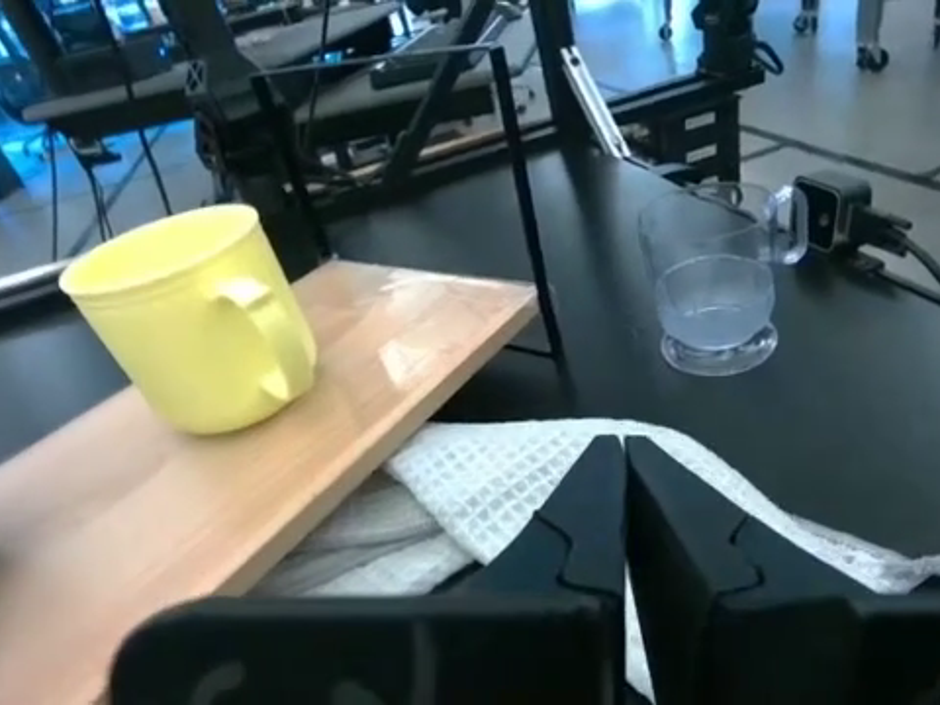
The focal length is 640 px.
[request] The yellow mug is the destination. Which way should the white cloth at <490, 482> be pushed: left or right?
[A] left
[B] right
[reply] [A] left
[request] As seen in the frame, should the white cloth at <490, 482> be carried up or down to reach the yellow mug?
[A] down
[B] up
[reply] [B] up
